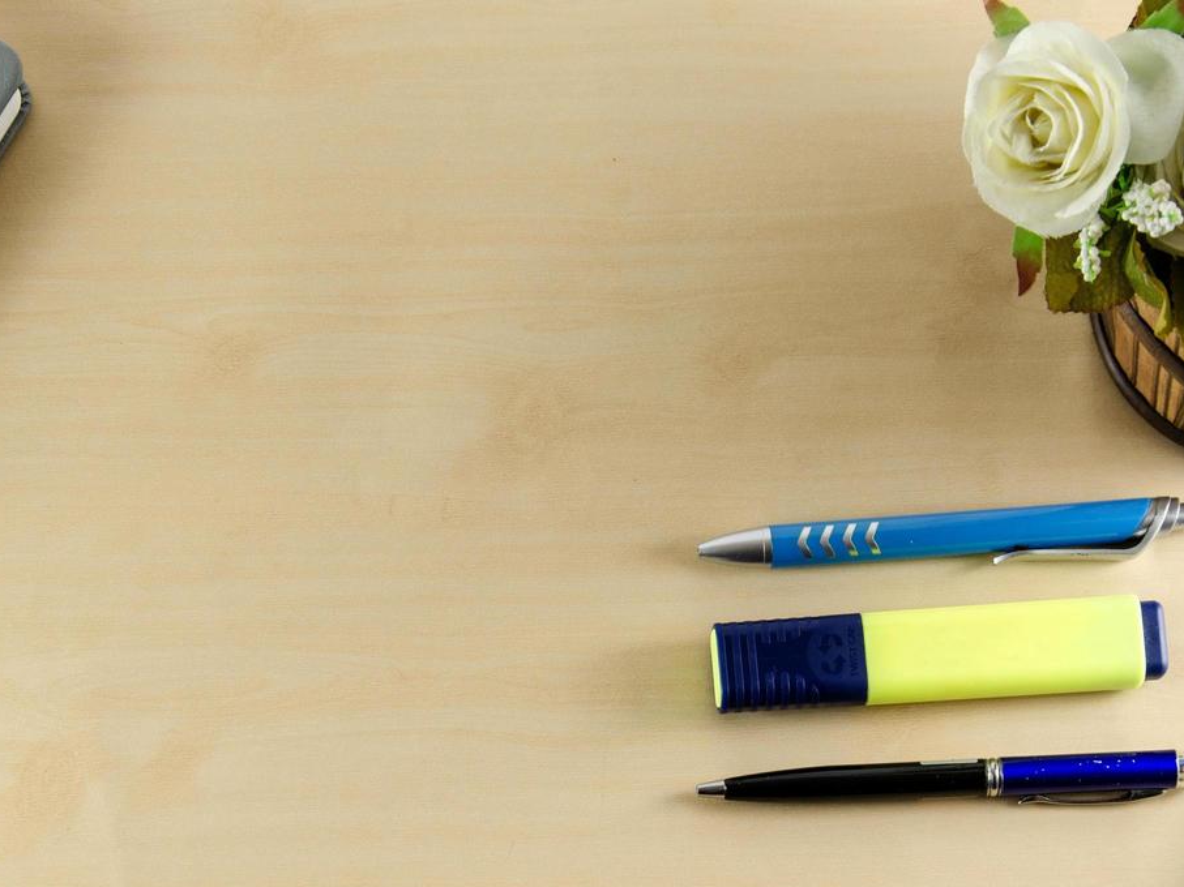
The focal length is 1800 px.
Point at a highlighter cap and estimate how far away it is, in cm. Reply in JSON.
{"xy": [789, 661], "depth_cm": 47.3}
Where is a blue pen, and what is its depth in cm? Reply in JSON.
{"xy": [969, 535], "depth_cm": 47.5}
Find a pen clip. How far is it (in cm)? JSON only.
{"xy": [1105, 552], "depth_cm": 47.6}
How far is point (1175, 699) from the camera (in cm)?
48.1
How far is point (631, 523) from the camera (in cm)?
48.7
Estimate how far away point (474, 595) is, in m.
0.487
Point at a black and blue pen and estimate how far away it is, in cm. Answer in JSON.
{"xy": [982, 778], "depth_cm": 47.2}
